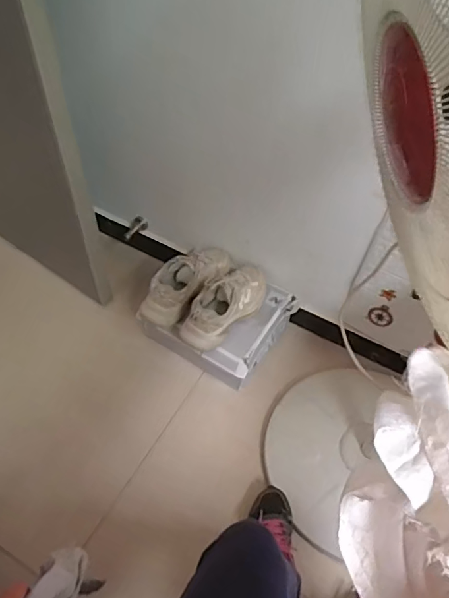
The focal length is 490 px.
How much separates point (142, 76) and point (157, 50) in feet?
0.241

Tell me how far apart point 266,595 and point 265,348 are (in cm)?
71.6

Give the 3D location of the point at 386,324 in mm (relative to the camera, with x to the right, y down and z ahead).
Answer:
(366, 57, 1100)

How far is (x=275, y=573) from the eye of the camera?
514 millimetres

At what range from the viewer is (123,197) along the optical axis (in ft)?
4.242

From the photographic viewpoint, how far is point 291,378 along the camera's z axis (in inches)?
46.44

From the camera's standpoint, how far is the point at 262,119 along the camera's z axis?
1.407 meters

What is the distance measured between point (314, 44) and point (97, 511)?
128.3cm

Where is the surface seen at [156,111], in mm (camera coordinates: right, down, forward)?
(-173, -475, 1244)

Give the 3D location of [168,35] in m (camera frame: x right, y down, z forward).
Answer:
(-0.134, -0.628, 1.173)

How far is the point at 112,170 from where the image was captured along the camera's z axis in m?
1.235

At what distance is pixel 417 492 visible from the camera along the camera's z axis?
26.3cm

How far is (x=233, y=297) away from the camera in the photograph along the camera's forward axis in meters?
1.056

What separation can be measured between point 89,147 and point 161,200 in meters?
0.268

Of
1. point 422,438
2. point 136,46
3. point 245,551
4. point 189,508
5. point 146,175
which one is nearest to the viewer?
point 422,438

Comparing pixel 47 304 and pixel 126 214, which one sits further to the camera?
pixel 126 214

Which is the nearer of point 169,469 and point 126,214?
point 169,469

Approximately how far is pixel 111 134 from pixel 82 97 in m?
0.124

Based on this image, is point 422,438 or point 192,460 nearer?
point 422,438

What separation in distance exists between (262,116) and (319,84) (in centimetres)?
18.1

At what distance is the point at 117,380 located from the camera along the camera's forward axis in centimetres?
128.1

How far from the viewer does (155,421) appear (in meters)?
1.087

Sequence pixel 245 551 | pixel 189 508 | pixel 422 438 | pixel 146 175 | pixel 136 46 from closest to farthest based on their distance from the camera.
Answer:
pixel 422 438, pixel 245 551, pixel 189 508, pixel 136 46, pixel 146 175
